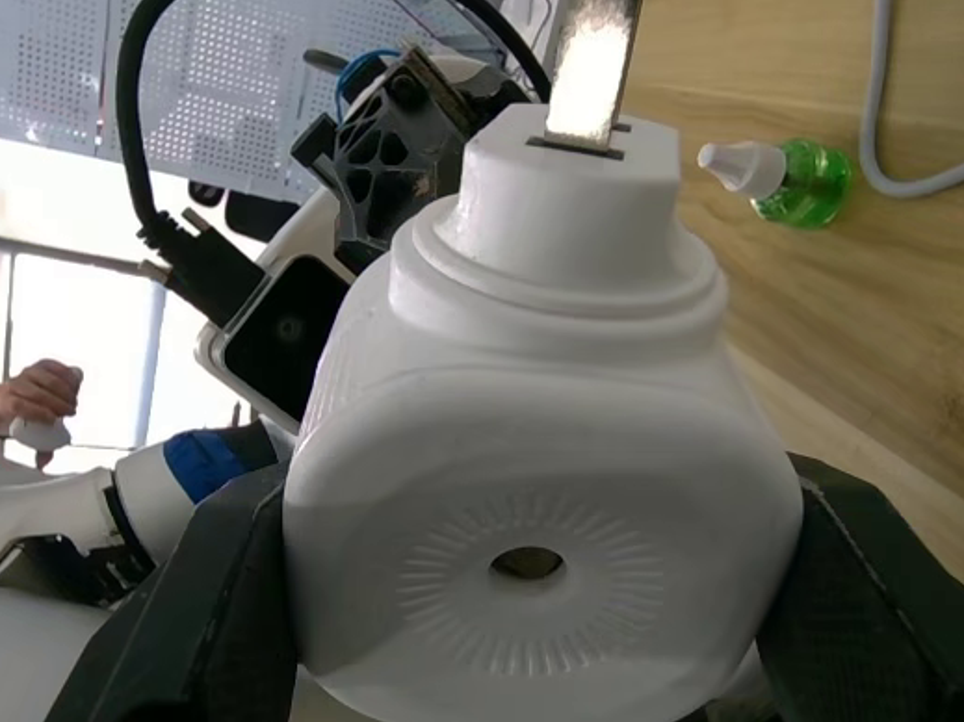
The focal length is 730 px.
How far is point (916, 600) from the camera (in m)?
0.063
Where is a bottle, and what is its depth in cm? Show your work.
Position in the image: (795, 182)
Edge pixels: (723, 183), (849, 183)
Apparent size = 849 - 723 = 126 px
True size ≈ 6.6 cm
Distance = focal length × true size / apparent size = 730 × 6.6 / 126 = 38.2 cm
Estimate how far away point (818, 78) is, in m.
0.402
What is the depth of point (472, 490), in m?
0.073
